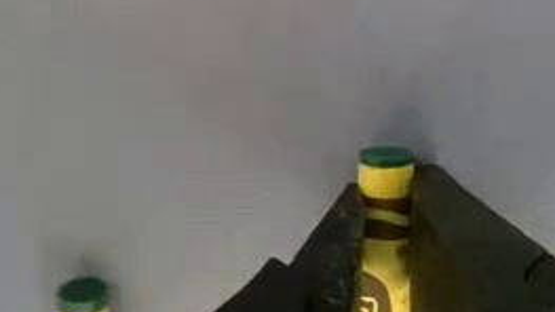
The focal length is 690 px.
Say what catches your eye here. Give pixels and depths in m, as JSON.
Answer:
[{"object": "yellow crayon", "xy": [380, 298], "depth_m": 0.097}]

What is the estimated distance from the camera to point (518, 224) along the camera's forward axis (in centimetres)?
10.8

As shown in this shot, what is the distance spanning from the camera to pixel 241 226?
0.376 ft

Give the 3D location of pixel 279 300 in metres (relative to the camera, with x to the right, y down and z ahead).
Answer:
(0.000, 0.013, 0.066)

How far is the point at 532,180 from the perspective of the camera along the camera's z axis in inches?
4.15

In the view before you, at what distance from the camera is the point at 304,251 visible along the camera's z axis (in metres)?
0.078

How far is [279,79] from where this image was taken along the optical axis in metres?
0.105

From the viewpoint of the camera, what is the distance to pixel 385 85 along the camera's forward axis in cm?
10.3

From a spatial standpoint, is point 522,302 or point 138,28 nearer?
point 522,302

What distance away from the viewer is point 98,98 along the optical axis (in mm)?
110

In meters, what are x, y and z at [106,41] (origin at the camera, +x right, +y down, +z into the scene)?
(-0.027, -0.018, 0.107)

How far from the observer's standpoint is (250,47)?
0.104 metres

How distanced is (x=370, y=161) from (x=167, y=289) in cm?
4.3

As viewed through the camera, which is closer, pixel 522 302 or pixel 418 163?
pixel 522 302

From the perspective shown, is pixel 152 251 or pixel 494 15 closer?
pixel 494 15

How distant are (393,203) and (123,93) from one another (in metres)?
0.046

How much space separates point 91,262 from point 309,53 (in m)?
0.053

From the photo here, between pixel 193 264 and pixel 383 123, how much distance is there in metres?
0.041
